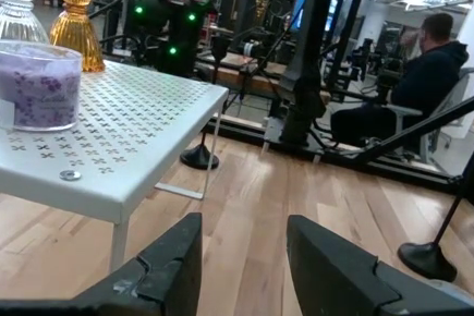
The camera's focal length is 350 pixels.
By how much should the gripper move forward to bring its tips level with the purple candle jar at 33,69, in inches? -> Roughly 4.6 in.
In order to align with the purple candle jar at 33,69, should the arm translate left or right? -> Left!
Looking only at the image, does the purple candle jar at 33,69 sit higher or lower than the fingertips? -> The purple candle jar at 33,69 is higher in the image.
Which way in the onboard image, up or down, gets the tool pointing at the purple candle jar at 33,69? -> Move the hand up.
